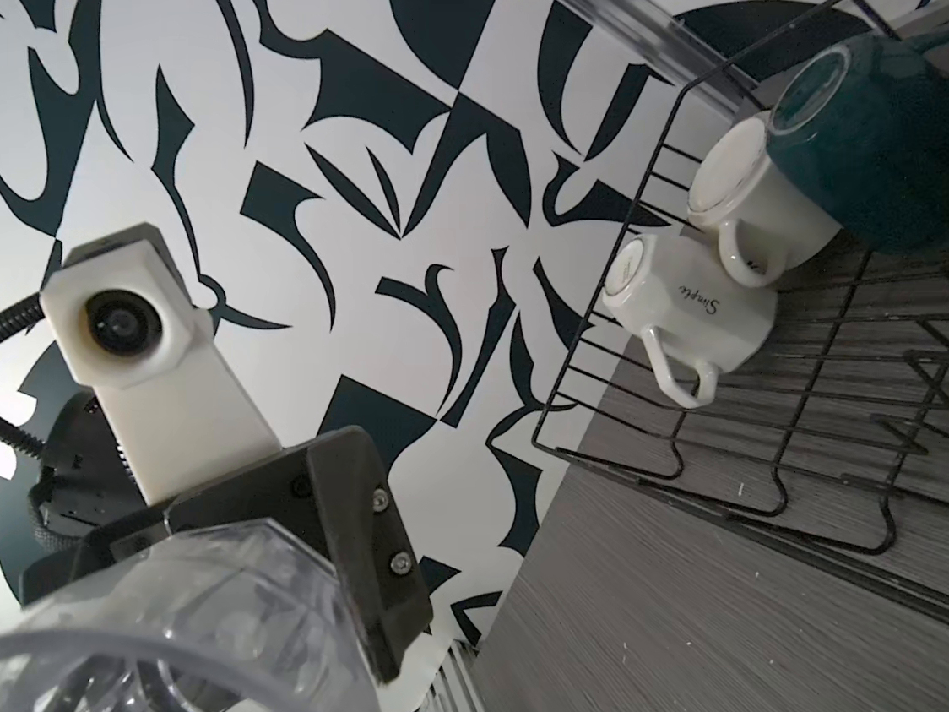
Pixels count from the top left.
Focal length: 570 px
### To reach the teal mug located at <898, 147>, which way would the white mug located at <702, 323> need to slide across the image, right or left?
right

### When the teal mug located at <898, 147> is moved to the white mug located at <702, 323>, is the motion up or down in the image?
down

